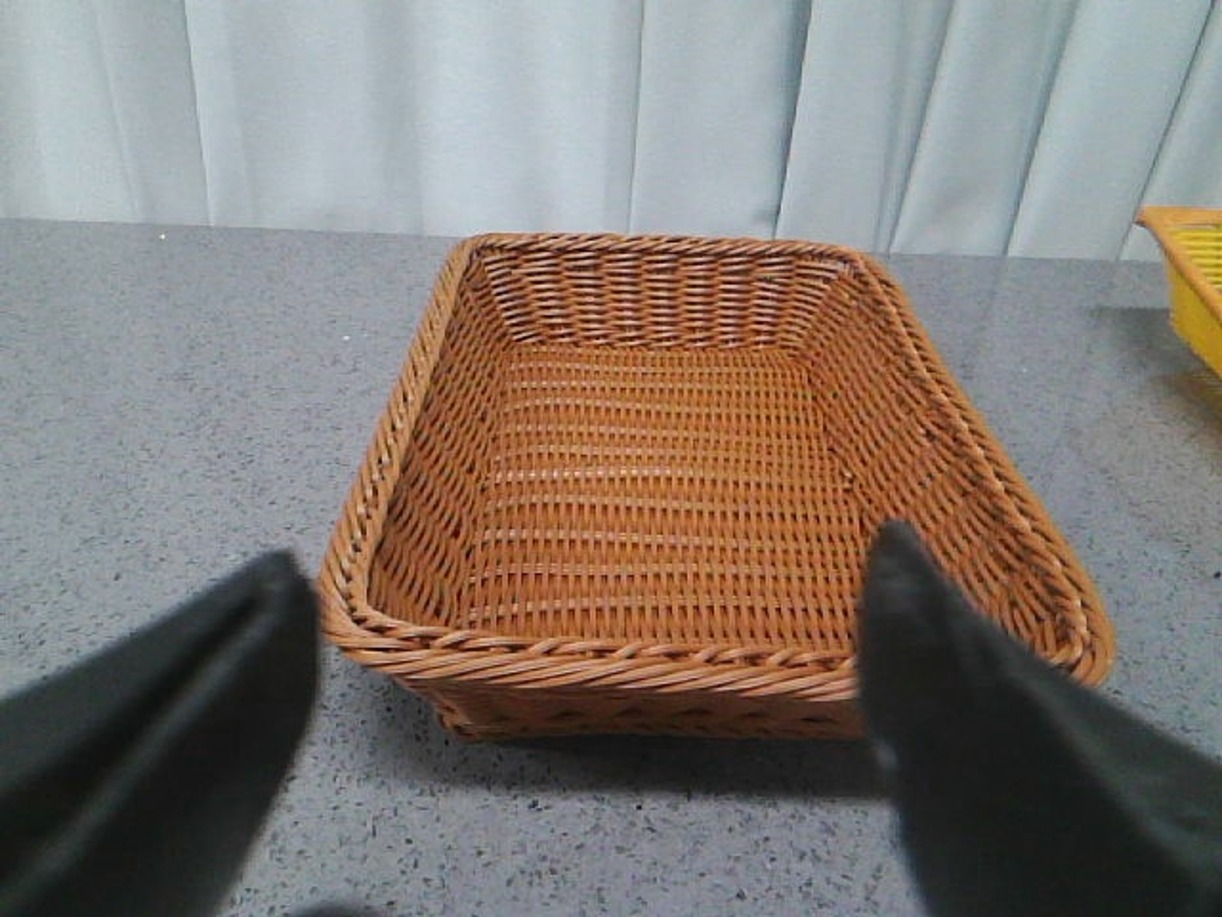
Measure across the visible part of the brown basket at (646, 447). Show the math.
Physical size ≈ 24.2 cm
Edges: (354, 486), (1026, 486)
Apparent size = 1026 − 354 = 672 px
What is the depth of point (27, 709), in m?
0.073
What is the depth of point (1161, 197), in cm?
72.9
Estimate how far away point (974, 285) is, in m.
0.690
